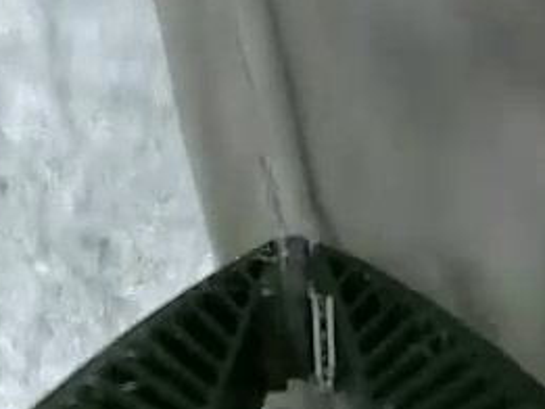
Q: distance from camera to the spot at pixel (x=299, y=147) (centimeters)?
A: The camera is 14.9cm from the spot at pixel (x=299, y=147).
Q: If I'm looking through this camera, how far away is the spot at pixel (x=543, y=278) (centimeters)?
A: 15.4cm or so.
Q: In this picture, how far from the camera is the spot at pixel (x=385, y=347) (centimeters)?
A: Roughly 10.4cm.
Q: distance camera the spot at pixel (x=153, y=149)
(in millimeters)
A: The depth is 163mm.
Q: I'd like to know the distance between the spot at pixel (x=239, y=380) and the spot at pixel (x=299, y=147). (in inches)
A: Approximately 2.0in.
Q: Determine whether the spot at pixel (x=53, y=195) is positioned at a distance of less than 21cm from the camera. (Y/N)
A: Y
